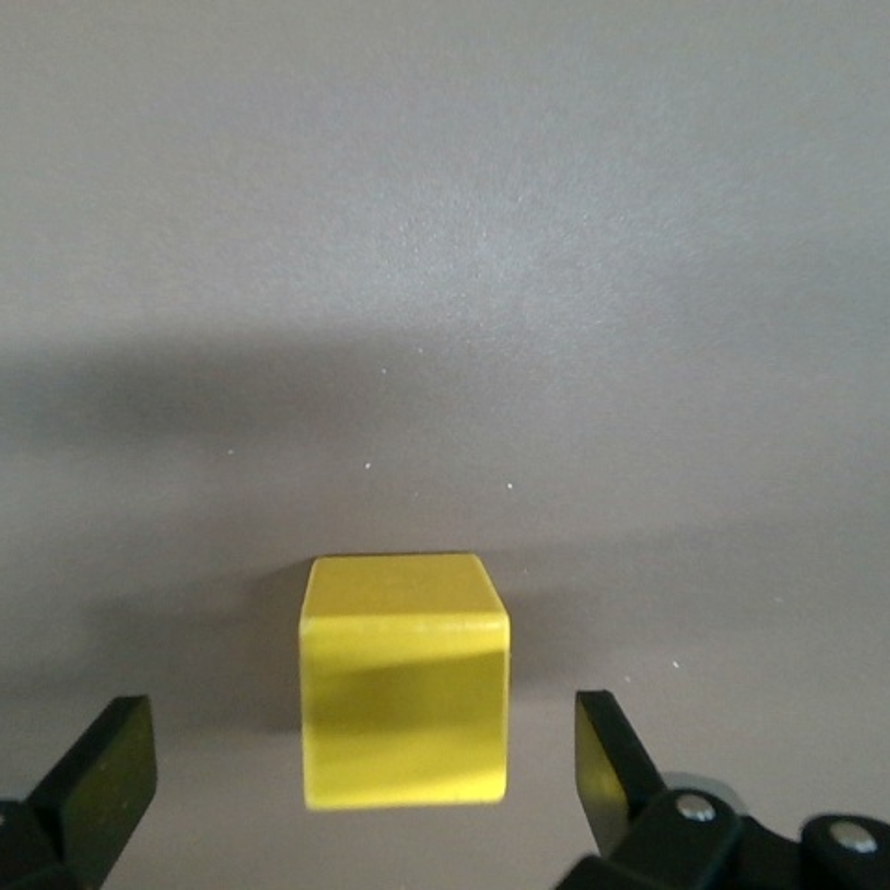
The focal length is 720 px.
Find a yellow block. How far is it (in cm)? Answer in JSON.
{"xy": [405, 635], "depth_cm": 16.1}
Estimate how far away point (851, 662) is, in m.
0.23
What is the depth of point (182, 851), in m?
0.22
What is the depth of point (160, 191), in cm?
18.9
